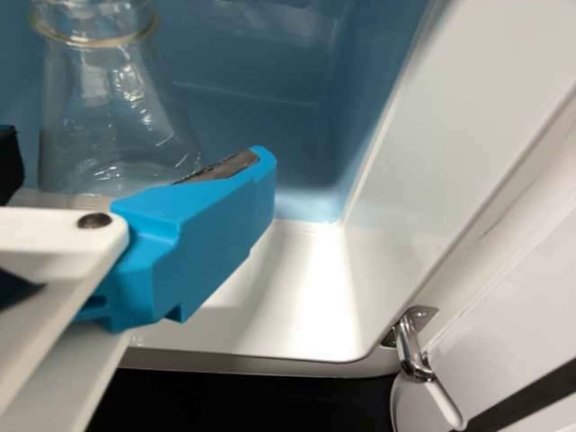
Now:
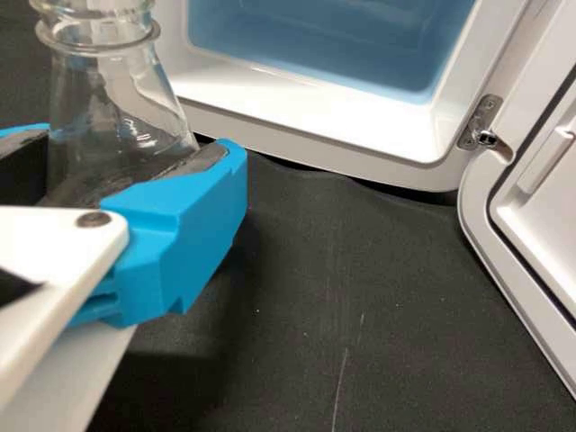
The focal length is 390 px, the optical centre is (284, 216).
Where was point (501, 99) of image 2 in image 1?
[436, 311]
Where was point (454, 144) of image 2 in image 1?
[378, 344]
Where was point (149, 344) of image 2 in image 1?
out of view
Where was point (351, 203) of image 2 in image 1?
out of view
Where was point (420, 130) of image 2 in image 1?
[331, 280]
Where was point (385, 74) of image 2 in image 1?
[281, 160]
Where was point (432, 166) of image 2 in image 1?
[351, 362]
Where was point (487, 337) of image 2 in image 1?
out of view
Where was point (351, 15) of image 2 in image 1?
[228, 65]
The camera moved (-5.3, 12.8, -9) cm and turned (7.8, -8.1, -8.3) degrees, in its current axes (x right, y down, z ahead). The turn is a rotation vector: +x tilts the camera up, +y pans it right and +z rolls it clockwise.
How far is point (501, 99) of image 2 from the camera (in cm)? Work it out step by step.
In image 1: (436, 311)
Lens distortion: small
With the camera's turn undone = (436, 311) rotated by (-7.8, 8.1, 8.3) degrees = (492, 407)
Parallax in y = 407 − 99 = 308 px
Pixels from centre = 407 − 216 = 191 px
Depth = (focal length × move down − pixels from centre × move ahead) / parallax = (390 × 12.8 − 191 × (-9)) / 308 = (4992 − (-1719)) / 308 = 6711 / 308 = 21.8 cm
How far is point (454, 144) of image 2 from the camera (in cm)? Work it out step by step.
In image 1: (378, 344)
Lens distortion: small
With the camera's turn undone = (378, 344) rotated by (-7.8, 8.1, 8.3) degrees = (420, 431)
Parallax in y = 431 − 144 = 287 px
Pixels from centre = 431 − 216 = 215 px
Depth = (focal length × move down − pixels from centre × move ahead) / parallax = (390 × 12.8 − 215 × (-9)) / 287 = (4992 − (-1935)) / 287 = 6927 / 287 = 24.1 cm
